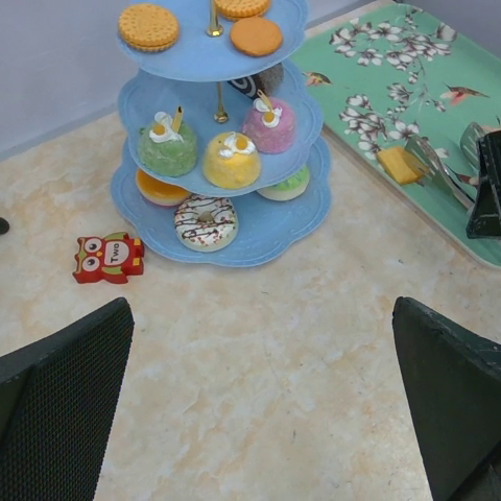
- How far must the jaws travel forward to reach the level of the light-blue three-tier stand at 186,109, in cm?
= 32.2
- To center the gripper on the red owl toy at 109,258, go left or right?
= left
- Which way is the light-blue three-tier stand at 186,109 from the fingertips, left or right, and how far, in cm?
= 7.7 left
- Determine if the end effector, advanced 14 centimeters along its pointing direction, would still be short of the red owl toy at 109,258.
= Yes
